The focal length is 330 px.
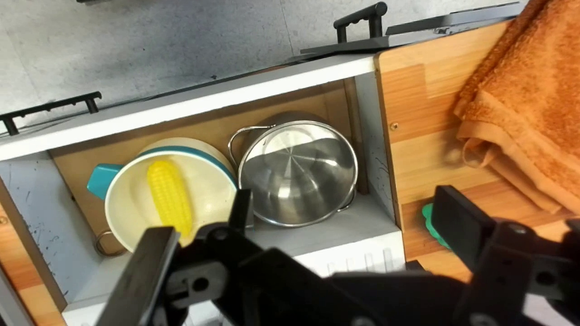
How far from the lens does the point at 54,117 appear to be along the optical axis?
2.219ft

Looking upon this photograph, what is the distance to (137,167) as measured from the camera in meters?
0.332

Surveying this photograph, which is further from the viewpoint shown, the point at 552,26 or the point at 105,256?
the point at 105,256

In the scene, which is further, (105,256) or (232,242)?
(105,256)

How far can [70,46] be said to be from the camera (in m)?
0.747

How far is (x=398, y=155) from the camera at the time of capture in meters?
0.289

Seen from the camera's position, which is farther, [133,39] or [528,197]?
[133,39]

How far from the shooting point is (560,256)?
0.342ft

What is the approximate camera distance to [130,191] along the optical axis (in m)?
0.343

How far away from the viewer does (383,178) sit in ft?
1.069

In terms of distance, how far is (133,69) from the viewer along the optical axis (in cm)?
77.5

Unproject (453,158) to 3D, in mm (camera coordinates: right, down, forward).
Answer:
(145, -4, 294)

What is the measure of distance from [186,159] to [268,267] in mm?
288

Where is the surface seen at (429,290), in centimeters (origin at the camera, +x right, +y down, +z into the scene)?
(3.6, 3.3, 8.5)

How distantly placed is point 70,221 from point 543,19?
18.28 inches

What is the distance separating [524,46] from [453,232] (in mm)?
202

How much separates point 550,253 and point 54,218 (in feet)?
1.269
